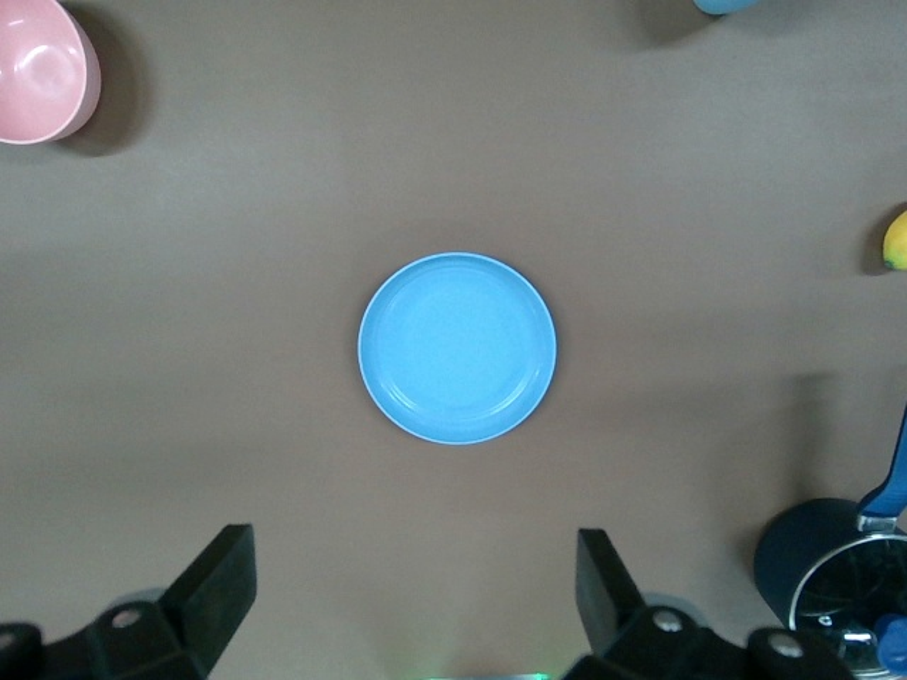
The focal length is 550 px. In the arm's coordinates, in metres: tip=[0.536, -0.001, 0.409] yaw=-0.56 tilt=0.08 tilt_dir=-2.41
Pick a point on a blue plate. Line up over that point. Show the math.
Blue plate: at (457, 347)
Going straight down, the gripper lands at: (451, 323)
Error right in the picture ≈ 0.006 m
Error up in the picture ≈ -0.026 m
Picture right, in the arm's axes = (cos(yaw), sin(yaw)) = (cos(-0.56), sin(-0.56)) = (0.847, -0.531)
Picture up, in the arm's axes = (-sin(yaw), cos(yaw)) = (0.531, 0.847)
Move = error right × picture right + error up × picture up = 0.006 × (0.847, -0.531) + (-0.026) × (0.531, 0.847) = (-0.009, -0.025) m
Target = tip + move = (0.536, -0.001) + (-0.009, -0.025) = (0.527, -0.026) m
Distance to move = √((-0.009)² + (-0.025)²) = 0.027 m
Lined up before moving (within 0.02 m)? 0.027 ≥ 0.02, so no
